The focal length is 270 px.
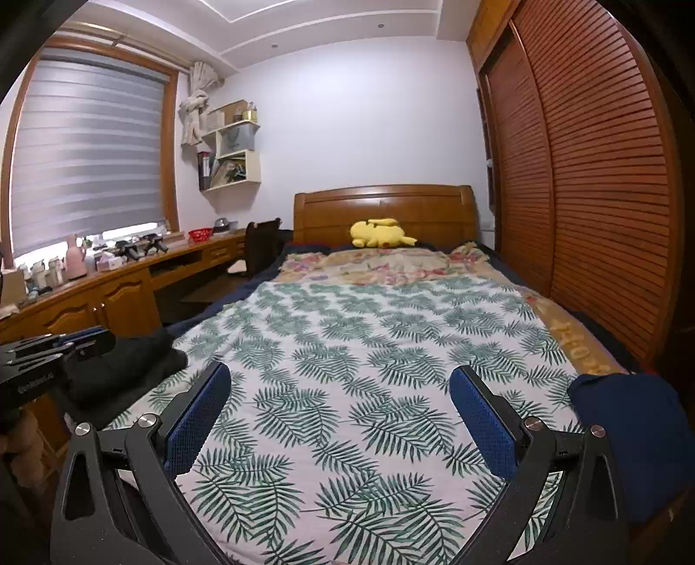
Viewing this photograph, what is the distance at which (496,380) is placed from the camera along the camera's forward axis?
491 millimetres

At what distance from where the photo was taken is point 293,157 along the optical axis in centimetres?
210.6

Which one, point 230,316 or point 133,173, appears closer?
point 230,316

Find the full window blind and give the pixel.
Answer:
(87, 152)

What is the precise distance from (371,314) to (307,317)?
0.746 ft

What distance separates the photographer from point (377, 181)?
2.027 meters

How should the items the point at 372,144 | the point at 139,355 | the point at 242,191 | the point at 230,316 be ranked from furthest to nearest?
the point at 242,191 → the point at 372,144 → the point at 230,316 → the point at 139,355

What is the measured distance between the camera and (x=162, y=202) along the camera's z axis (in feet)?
5.716

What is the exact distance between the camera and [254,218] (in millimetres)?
2346

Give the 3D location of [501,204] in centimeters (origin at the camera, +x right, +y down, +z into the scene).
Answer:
(106.7, -56.1, 148.1)

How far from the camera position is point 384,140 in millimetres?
1914

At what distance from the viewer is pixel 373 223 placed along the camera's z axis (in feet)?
6.192

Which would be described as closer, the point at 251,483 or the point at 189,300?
the point at 251,483

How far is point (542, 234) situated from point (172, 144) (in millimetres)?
2610

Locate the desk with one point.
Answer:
(109, 296)

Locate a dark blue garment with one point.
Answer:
(626, 435)

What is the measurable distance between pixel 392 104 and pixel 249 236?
1587mm

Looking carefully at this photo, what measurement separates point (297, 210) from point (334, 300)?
4.315ft

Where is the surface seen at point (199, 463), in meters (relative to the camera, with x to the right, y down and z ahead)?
(-0.231, 0.287, 0.325)

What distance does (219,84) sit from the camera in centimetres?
193.9
